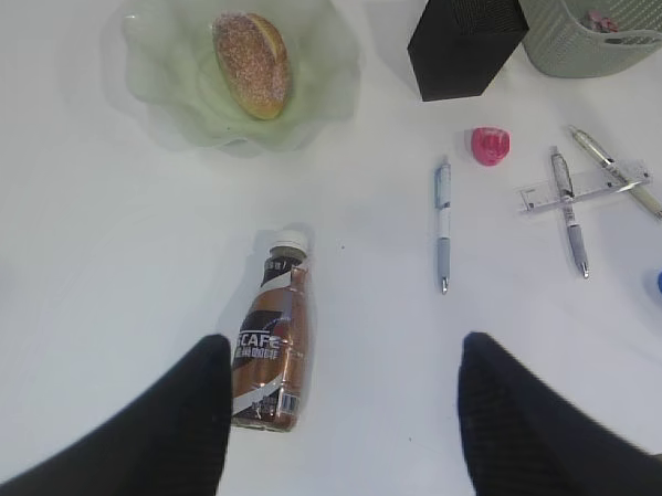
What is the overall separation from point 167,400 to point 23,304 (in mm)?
431

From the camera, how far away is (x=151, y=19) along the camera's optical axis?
1.677ft

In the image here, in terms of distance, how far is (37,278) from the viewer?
1.521 ft

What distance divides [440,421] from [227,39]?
395mm

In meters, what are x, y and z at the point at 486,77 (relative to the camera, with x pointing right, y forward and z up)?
(0.164, 0.568, 0.179)

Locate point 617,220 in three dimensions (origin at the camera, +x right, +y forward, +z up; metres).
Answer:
(0.306, 0.582, 0.030)

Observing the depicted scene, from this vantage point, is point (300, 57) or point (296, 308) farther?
point (300, 57)

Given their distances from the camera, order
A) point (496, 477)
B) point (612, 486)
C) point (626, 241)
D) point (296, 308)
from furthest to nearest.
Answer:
point (626, 241)
point (296, 308)
point (496, 477)
point (612, 486)

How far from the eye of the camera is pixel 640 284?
562 mm

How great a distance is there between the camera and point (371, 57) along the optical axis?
0.595 meters

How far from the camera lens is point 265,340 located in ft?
1.392

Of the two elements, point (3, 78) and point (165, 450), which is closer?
point (165, 450)

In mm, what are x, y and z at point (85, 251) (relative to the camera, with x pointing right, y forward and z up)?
(-213, 477, -3)

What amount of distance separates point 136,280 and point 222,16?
26.1 cm

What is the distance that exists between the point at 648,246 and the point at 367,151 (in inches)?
12.41

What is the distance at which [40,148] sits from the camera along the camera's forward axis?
0.499 meters

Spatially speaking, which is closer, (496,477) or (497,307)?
(496,477)

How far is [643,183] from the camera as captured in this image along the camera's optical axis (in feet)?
1.961

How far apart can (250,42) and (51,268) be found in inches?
10.41

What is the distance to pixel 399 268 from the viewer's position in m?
0.523

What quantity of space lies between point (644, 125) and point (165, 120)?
1.761 feet

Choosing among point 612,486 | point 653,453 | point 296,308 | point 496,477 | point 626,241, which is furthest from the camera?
point 626,241

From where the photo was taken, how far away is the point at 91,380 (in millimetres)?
447
